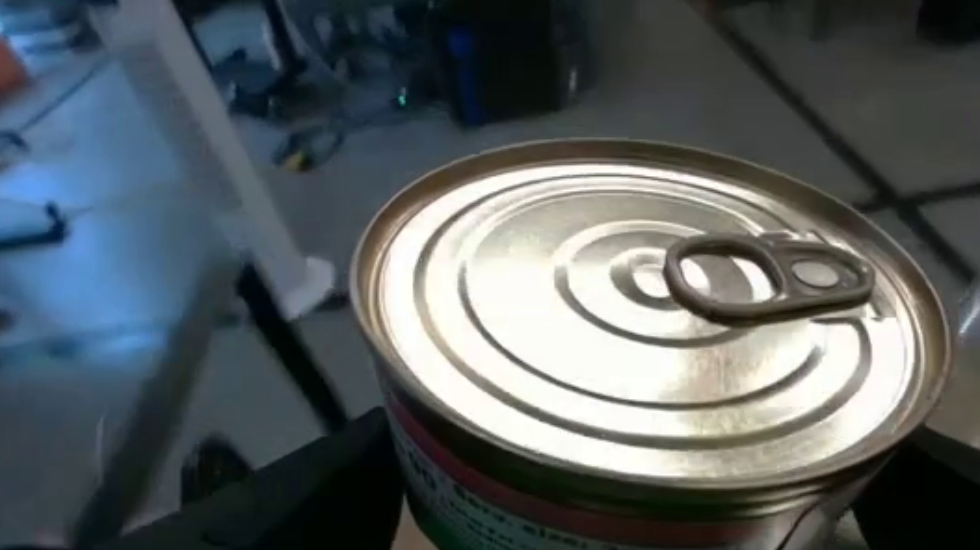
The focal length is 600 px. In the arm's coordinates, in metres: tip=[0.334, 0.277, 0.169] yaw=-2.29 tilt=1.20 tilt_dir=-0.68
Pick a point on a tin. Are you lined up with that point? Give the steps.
Tin: at (653, 391)
Going straight down, the gripper lands at: (629, 435)
Offset right in the image: about 0.004 m
Offset up in the image: about -0.018 m (measured in the arm's xy plane; from this camera angle, the point appears above the landing spot)
Image right, in the arm's axes = (cos(yaw), sin(yaw)) = (cos(-2.29), sin(-2.29)) = (-0.659, -0.752)
Image up, in the arm's axes = (-sin(yaw), cos(yaw)) = (0.752, -0.659)
Move = offset right * image right + offset up * image up = 0.004 * (-0.659, -0.752) + (-0.018) * (0.752, -0.659) = (-0.016, 0.009) m
New position = tip + move = (0.334, 0.277) + (-0.016, 0.009) = (0.318, 0.286) m
Distance to move = sqrt((-0.016)^2 + 0.009^2) = 0.018 m
Lined up (within 0.02 m)? 0.018 < 0.02, so yes
